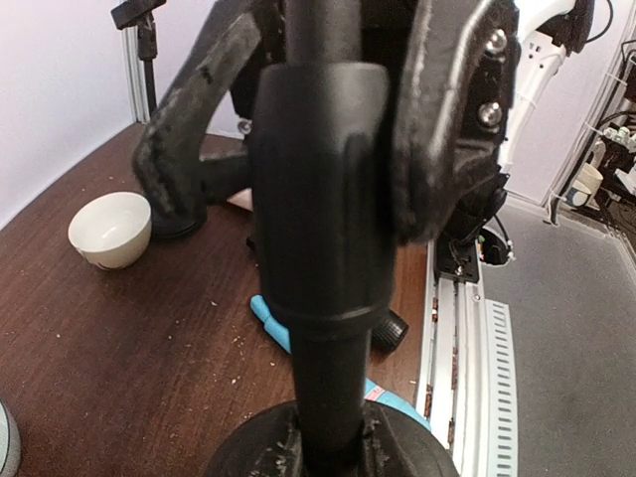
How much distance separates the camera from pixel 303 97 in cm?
4.1

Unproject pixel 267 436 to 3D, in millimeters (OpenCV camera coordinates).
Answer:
(-14, 45, 71)

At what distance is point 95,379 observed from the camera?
282 millimetres

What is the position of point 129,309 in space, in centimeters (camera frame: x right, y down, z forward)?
(-23.6, 7.3, 35.1)

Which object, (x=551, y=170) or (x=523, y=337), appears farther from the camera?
(x=551, y=170)

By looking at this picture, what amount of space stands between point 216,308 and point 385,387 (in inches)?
8.27

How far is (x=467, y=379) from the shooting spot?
1.123 feet

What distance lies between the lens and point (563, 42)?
0.276 m

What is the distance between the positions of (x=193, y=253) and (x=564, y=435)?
532mm

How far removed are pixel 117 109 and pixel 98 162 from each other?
0.611 ft

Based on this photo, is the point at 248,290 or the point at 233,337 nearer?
the point at 233,337

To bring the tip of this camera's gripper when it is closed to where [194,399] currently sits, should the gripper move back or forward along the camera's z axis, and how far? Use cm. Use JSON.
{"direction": "forward", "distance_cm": 19.9}

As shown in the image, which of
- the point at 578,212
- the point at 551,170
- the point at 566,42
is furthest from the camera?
the point at 578,212

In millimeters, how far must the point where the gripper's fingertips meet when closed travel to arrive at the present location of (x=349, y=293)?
62

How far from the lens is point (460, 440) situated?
28.9cm

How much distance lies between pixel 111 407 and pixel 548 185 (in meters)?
0.838

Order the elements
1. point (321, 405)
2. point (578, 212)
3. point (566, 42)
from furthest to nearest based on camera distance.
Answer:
point (578, 212) → point (566, 42) → point (321, 405)

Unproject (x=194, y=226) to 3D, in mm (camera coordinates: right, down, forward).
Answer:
(-190, -32, 456)

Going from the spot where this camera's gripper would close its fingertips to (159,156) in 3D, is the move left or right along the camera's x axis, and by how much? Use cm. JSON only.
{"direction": "left", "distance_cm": 3.2}

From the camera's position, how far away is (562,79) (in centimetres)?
46.7

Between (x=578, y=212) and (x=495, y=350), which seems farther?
(x=578, y=212)

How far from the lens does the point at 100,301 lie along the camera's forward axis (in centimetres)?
35.0

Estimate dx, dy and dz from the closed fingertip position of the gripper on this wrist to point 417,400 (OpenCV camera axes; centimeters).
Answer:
(9.6, 10.9, 22.8)

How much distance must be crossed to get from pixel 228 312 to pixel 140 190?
304 millimetres

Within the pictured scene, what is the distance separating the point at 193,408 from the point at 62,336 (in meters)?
0.194

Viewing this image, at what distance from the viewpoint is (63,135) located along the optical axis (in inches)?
20.37

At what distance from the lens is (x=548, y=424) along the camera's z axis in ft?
0.981
